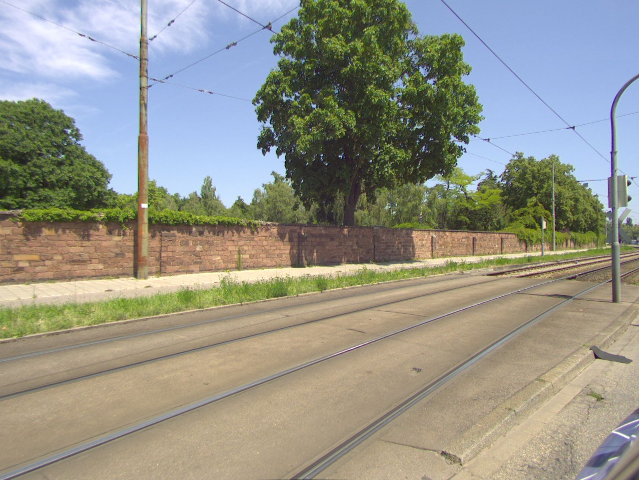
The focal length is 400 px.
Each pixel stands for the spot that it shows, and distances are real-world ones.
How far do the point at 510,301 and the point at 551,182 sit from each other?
67.7 m

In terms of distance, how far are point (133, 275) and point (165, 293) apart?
4.74 meters

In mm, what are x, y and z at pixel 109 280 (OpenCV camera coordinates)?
(-6539, 1218, 12144)

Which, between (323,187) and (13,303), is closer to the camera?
(13,303)

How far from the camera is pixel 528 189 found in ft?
233

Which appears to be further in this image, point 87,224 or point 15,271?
point 87,224

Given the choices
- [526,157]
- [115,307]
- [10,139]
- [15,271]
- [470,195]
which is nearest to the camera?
[115,307]

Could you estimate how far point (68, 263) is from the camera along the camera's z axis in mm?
11806

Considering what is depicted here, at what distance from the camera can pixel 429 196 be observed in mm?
57477

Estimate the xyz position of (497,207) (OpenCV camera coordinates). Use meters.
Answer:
(30.93, -5.53, 70.29)

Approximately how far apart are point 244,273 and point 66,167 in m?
39.9

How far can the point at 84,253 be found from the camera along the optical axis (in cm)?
1211

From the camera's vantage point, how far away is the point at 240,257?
1643cm

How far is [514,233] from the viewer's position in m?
41.5

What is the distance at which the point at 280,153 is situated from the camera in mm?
20180

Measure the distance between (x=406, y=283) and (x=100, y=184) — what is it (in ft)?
154

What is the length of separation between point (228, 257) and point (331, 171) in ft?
22.3

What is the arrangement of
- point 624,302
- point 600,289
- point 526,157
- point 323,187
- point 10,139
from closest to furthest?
point 624,302 → point 600,289 → point 323,187 → point 10,139 → point 526,157

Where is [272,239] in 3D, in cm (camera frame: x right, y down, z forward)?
(-209, -2, 1773)

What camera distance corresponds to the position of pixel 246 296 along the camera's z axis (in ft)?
30.3

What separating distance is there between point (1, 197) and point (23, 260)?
37.8 m

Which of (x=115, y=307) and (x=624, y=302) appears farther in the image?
(x=624, y=302)

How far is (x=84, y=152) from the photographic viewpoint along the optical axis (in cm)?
5084
